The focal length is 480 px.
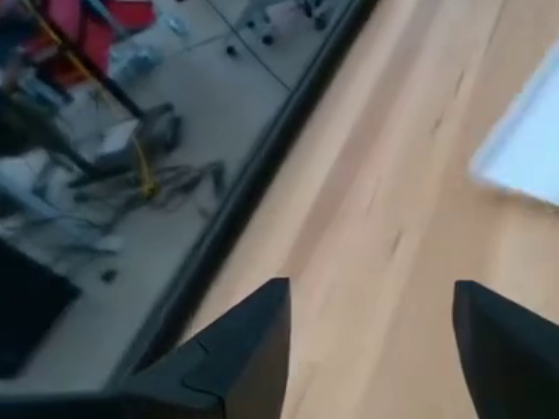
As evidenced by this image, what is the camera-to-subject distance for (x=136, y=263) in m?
2.16

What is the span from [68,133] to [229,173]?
4.088ft

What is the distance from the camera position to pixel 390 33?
434 millimetres

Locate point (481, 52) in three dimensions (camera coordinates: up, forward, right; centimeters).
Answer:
(11.3, 33.0, 14.5)

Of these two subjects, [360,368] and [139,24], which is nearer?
[360,368]

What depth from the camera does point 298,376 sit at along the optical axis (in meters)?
0.24

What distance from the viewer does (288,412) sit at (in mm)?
229

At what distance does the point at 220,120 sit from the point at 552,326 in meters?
2.66

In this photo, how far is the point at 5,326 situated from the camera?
2084 mm

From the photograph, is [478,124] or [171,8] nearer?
[478,124]

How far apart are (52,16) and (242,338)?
314.0cm

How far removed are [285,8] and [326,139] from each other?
3182 millimetres

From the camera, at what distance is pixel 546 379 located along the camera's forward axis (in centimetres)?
6.5

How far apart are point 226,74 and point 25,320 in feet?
5.88

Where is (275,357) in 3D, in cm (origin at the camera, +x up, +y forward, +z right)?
(-2.6, 8.3, -0.1)

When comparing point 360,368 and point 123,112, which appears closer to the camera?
point 360,368

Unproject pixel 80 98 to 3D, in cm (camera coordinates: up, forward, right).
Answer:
(65.4, 298.0, -115.6)

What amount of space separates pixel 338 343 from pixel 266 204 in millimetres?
151

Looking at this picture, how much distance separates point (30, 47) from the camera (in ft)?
8.46

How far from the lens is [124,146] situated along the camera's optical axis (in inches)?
109.47

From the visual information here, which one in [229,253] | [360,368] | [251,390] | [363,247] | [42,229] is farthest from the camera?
[42,229]

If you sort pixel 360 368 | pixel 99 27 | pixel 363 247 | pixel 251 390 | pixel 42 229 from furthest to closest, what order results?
1. pixel 99 27
2. pixel 42 229
3. pixel 363 247
4. pixel 360 368
5. pixel 251 390

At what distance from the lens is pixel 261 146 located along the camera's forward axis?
396 millimetres
